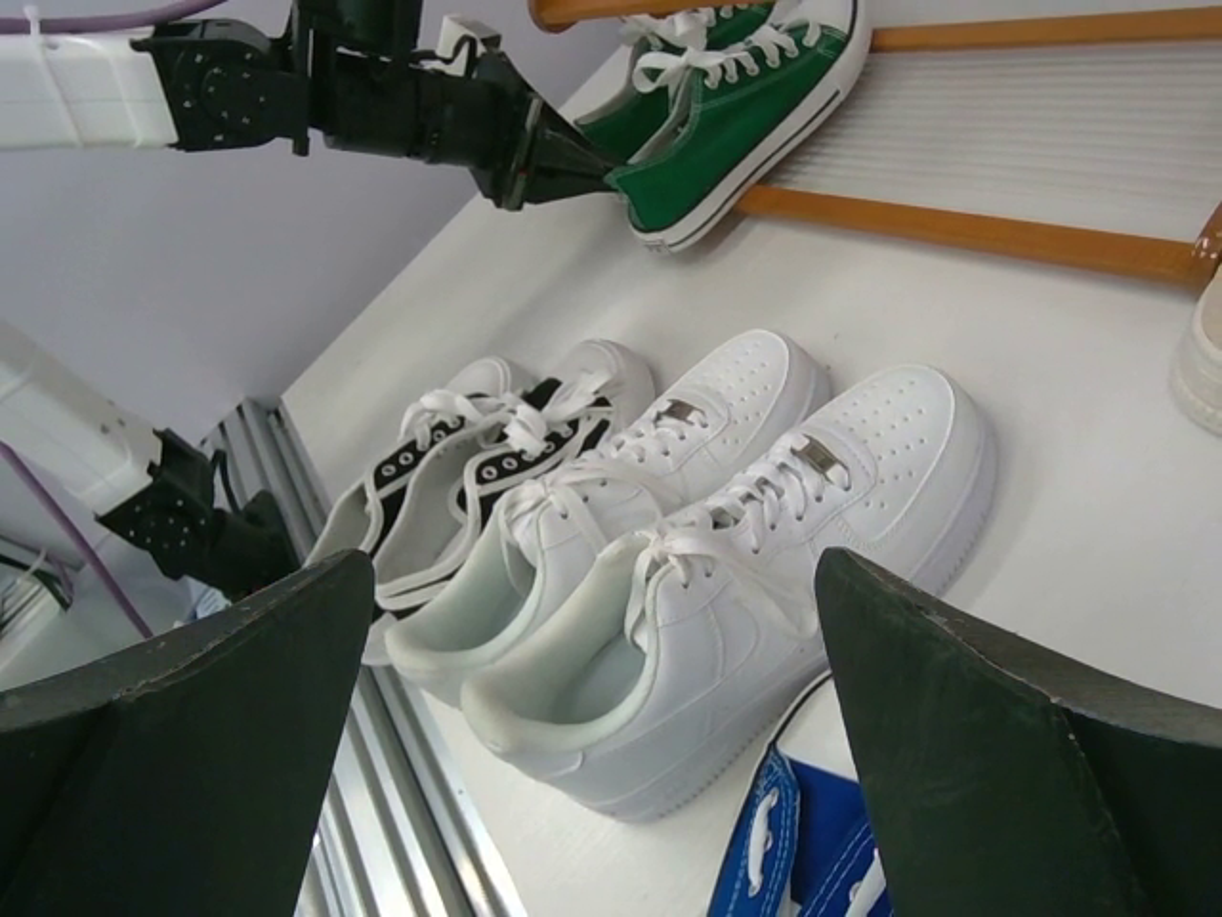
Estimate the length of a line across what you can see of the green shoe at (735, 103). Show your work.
Actual size ≈ 10.2 cm
Edge pixels: (688, 52), (784, 156)
Size in the image = √((784 − 688)² + (156 − 52)²) = 142 px
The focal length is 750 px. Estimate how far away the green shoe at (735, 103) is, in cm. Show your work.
Depth = focal length × actual size ÷ size in the image = 750 × 10.2 ÷ 142 = 53.9 cm
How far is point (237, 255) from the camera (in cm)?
81.9
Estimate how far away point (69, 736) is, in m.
0.064
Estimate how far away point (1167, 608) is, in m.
0.303
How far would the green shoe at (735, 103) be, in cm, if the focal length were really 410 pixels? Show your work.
Depth = focal length × actual size ÷ size in the image = 410 × 10.2 ÷ 142 = 29.5 cm
